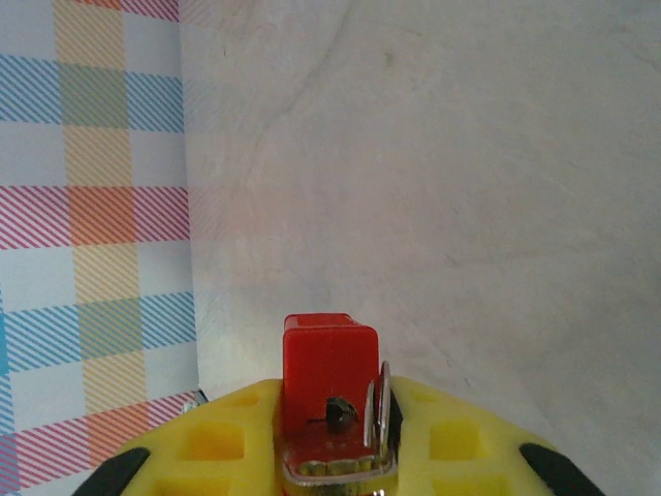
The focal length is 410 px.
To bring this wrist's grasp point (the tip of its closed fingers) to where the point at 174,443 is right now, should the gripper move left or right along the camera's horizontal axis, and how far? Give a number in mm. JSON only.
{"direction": "left", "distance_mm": 27}

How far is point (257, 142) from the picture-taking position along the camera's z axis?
355mm

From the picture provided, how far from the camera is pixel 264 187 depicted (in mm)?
347

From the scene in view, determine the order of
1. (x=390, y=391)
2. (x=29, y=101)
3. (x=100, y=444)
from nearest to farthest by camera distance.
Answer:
(x=390, y=391) → (x=29, y=101) → (x=100, y=444)

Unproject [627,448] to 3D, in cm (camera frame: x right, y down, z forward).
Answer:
(8.8, 5.8, 11.7)

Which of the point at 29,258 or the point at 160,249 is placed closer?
the point at 29,258

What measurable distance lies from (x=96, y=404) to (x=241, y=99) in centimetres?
52.5

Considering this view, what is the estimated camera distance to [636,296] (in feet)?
0.37

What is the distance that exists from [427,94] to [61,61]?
61.1cm

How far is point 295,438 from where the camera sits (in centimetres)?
8.4

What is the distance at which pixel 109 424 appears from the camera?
2.071 feet

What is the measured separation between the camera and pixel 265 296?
14.28 inches

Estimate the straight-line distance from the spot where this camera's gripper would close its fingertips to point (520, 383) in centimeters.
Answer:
8.8

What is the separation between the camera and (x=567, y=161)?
126 millimetres

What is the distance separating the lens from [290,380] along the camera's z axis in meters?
0.09

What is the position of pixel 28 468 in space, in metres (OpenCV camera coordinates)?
(-0.430, 0.317, 0.583)

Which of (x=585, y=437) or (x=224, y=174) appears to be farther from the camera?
(x=224, y=174)

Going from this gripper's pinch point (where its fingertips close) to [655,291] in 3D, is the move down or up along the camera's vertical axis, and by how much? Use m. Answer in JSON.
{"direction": "up", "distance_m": 0.024}

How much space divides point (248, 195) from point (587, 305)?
308 millimetres

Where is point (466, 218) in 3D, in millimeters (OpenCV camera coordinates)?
(56, -12, 162)

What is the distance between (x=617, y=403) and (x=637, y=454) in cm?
1.4

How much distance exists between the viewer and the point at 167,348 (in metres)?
0.67

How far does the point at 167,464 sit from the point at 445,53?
0.558ft

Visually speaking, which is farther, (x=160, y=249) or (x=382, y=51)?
(x=160, y=249)

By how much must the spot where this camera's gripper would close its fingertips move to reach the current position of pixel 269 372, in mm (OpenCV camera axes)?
(-53, 77, 275)

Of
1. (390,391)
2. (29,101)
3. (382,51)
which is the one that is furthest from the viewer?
(29,101)

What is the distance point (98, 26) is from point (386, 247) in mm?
623
